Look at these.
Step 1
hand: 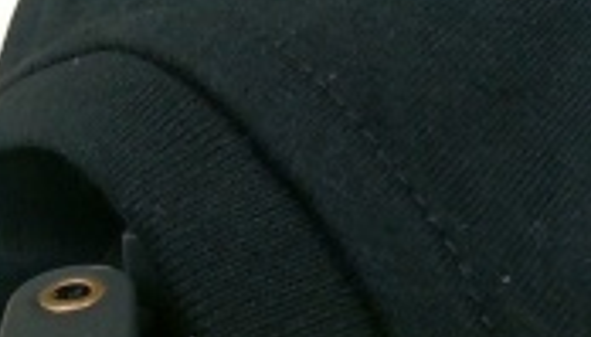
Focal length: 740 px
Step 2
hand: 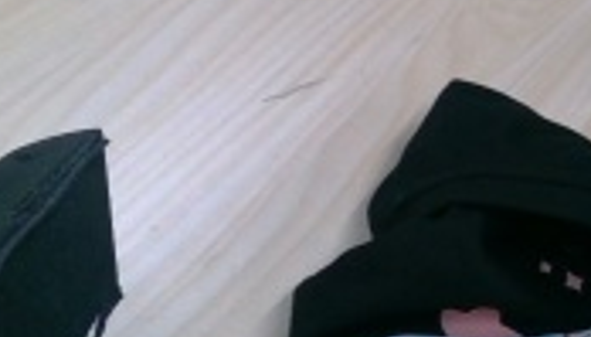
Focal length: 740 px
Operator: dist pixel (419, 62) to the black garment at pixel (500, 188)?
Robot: About 136 mm apart.
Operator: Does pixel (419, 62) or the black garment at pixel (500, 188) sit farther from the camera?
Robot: I'd go with pixel (419, 62).
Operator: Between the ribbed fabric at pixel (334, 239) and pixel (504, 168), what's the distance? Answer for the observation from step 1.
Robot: 19 mm or so.
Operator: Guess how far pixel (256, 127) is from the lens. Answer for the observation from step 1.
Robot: 71 mm, roughly.
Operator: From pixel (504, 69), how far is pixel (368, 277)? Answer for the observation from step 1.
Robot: They're about 27 mm apart.
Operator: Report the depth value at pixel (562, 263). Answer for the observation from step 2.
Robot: 224 mm, roughly.
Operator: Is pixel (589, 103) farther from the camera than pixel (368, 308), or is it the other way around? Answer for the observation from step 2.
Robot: Pixel (589, 103), it's more distant.
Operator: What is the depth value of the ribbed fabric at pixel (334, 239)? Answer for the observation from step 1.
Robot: The depth is 66 mm.
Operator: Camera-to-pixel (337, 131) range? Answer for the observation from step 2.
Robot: 311 mm, roughly.
